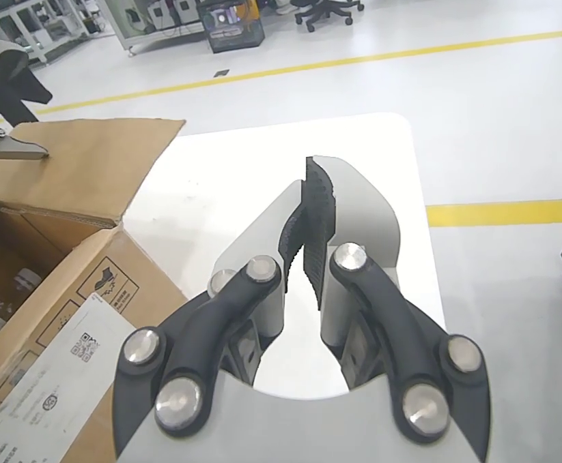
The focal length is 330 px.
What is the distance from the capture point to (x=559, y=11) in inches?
74.22

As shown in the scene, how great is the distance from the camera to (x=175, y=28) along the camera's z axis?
2.99 metres

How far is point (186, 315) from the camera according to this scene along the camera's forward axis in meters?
0.09

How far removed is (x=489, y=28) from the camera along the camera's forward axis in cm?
195.2

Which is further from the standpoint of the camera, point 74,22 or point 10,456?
point 74,22

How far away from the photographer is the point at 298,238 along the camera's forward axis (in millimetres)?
115

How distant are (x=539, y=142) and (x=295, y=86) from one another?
4.702ft

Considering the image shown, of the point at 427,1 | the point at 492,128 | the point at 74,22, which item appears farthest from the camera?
the point at 74,22

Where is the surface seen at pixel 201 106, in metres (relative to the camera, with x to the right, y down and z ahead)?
(-0.553, -0.837, 2.162)

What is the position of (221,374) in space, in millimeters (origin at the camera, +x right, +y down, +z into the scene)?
(-12, 28, 69)

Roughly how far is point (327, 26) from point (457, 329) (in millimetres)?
2670

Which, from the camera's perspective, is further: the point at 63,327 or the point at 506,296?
the point at 506,296

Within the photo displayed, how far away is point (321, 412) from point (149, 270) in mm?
292

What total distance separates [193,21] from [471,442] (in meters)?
3.65

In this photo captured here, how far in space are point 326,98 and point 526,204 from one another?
122.3cm

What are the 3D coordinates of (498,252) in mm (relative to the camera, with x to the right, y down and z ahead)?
(694, 75, 1002)

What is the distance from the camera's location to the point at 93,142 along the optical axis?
1.121 ft

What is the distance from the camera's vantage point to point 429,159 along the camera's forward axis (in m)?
1.34

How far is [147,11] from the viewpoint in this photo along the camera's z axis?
3.08 metres

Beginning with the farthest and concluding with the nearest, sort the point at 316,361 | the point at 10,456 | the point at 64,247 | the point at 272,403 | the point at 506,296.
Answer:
the point at 506,296 > the point at 64,247 > the point at 316,361 > the point at 10,456 > the point at 272,403

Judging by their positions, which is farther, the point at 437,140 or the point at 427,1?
the point at 427,1

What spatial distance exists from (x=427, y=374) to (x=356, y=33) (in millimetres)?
2877

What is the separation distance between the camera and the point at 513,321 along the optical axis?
2.846 ft
